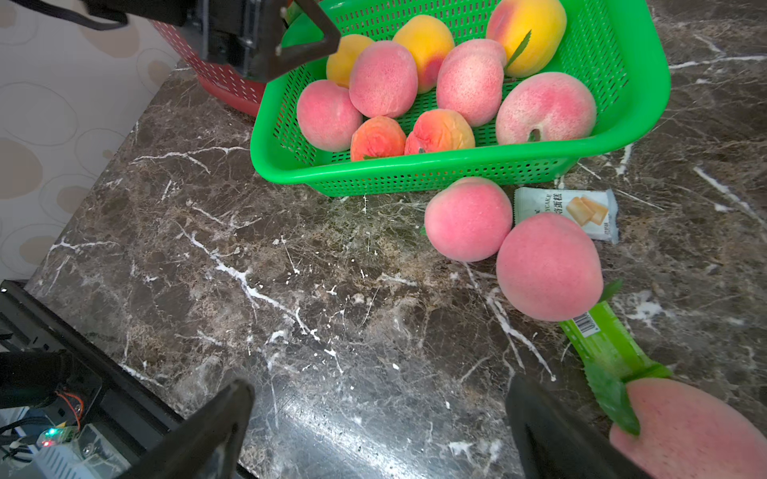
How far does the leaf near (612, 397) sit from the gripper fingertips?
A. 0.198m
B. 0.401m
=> A
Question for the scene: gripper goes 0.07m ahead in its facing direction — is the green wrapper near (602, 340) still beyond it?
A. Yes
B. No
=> A
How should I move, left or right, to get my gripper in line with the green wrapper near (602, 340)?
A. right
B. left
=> A
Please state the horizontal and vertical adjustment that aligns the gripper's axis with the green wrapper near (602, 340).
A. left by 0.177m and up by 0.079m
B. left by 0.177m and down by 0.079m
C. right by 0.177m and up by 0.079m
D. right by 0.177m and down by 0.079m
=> D
